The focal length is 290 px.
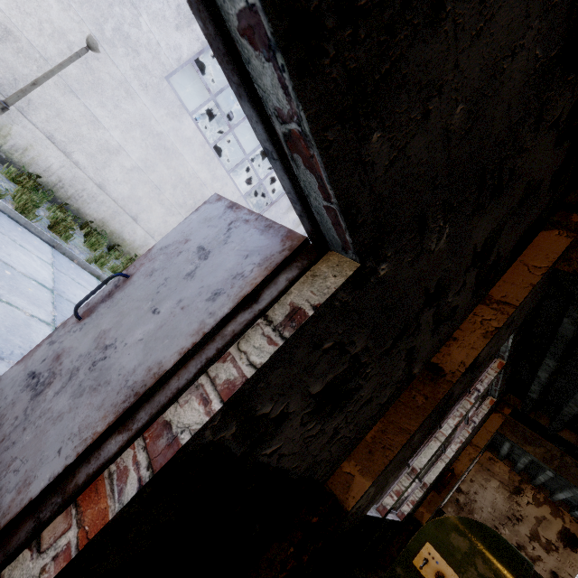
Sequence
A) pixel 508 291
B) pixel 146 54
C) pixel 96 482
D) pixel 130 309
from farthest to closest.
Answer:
pixel 146 54, pixel 508 291, pixel 130 309, pixel 96 482

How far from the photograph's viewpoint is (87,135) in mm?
8117

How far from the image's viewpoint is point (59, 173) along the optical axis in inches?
320

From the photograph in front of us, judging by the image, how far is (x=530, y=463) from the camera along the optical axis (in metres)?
8.96

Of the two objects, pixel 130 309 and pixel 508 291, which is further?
pixel 508 291

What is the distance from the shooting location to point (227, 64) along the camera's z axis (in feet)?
2.89

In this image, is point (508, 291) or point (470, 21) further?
point (508, 291)

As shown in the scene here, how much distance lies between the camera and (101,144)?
8391mm

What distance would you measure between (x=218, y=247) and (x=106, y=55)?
372 inches

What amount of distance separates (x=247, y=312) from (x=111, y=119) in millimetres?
9805

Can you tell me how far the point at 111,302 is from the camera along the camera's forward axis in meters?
1.91

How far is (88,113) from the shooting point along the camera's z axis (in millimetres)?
7949

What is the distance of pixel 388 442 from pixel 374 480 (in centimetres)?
29

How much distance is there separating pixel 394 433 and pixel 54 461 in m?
2.13

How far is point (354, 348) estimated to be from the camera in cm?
159

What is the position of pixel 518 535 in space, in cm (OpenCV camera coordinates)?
(745, 798, 937)

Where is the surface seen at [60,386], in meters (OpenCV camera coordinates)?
(-1.25, 0.54, 1.59)

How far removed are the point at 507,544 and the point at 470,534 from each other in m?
0.42

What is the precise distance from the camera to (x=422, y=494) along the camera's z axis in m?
5.79

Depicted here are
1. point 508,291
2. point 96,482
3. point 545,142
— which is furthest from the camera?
point 508,291

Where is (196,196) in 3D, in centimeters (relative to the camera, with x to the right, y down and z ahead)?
(-339, -339, 1057)

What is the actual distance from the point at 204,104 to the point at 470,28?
34.3 feet
